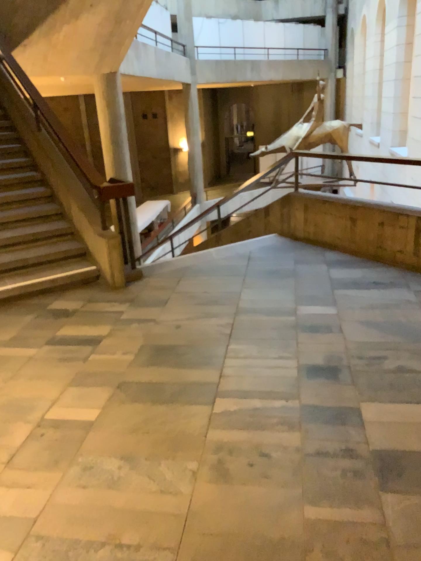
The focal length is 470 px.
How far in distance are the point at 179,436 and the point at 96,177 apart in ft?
9.29

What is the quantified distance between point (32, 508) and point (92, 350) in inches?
52.9

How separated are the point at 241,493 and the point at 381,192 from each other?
10.9 feet

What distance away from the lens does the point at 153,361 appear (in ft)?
9.92

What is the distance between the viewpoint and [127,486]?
6.65 feet

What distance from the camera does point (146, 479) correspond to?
2.06 metres

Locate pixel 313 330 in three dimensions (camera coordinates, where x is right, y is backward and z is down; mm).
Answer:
(720, -3262, 392)

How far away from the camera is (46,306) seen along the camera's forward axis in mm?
3980

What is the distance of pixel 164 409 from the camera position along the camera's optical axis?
2527mm

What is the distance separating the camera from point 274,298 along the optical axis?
152 inches

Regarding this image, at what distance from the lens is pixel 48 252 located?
15.1ft

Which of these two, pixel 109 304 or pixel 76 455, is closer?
pixel 76 455

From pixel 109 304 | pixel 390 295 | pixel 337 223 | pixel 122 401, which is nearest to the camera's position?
pixel 122 401

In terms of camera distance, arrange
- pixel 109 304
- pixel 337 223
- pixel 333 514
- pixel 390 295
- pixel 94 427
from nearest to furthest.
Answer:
1. pixel 333 514
2. pixel 94 427
3. pixel 390 295
4. pixel 109 304
5. pixel 337 223

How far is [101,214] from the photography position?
449cm

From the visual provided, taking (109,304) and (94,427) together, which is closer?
(94,427)

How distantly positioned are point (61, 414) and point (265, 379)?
1.15 metres

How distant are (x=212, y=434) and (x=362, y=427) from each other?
724mm

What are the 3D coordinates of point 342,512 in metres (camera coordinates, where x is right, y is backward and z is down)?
(0.51, -1.82, 0.92)

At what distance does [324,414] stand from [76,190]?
335 centimetres

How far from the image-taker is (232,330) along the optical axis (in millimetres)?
3361

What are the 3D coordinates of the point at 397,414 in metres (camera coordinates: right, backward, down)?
(0.93, -2.34, 0.70)
